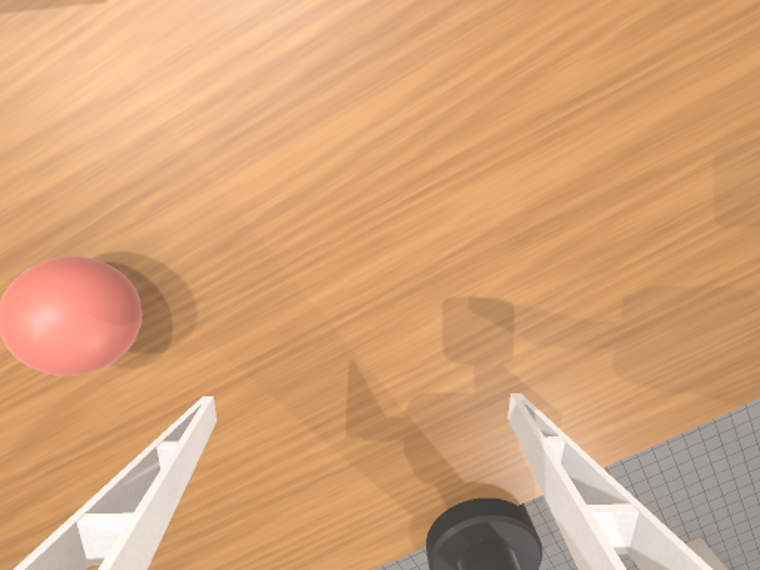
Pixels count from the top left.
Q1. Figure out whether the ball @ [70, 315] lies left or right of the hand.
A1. left

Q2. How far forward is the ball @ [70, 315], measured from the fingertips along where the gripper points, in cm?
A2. 10.3

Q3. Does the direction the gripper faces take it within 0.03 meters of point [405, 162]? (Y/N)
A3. N.

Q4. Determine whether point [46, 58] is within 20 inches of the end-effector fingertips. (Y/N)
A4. Y.

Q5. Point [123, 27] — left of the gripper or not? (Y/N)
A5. Y.

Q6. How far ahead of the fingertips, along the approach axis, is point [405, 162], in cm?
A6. 16.5

